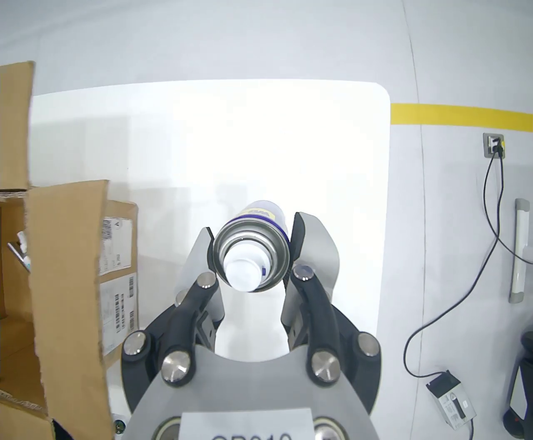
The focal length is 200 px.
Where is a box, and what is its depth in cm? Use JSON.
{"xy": [52, 361], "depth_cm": 18.4}
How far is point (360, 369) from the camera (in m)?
0.07
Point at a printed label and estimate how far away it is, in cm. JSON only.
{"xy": [115, 254], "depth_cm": 28.2}
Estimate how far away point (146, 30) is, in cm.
96.0
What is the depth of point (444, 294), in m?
0.80
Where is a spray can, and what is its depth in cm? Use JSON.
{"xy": [250, 246], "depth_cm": 9.2}
